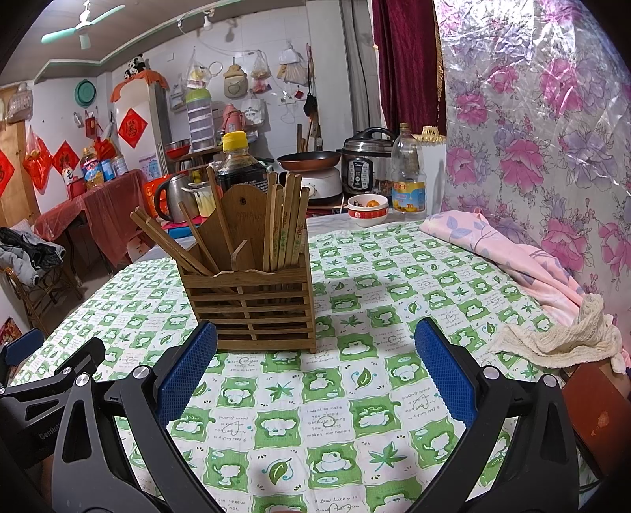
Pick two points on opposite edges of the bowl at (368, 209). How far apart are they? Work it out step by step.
True size ≈ 11.3 cm
Edge pixels: (348, 210), (388, 210)
Apparent size = 388 - 348 = 40 px
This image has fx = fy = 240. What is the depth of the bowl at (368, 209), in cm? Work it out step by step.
Depth = focal length * true size / apparent size = 240 * 11.3 / 40 = 67.8 cm
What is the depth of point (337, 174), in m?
0.90
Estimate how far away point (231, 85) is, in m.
1.83
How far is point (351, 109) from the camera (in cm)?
191.3
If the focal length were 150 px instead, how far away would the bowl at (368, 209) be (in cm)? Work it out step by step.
Depth = focal length * true size / apparent size = 150 * 11.3 / 40 = 42.4 cm
